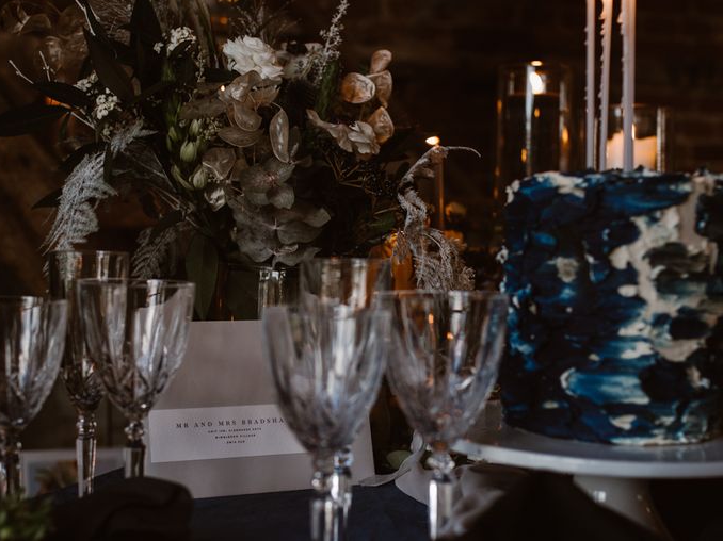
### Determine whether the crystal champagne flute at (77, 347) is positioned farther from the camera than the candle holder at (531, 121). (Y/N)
N.

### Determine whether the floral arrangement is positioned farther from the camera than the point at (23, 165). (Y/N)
N.

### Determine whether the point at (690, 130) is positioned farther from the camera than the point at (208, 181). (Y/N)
Y.

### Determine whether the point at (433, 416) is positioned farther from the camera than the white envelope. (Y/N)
N.

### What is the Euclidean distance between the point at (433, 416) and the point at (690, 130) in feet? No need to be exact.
7 ft.

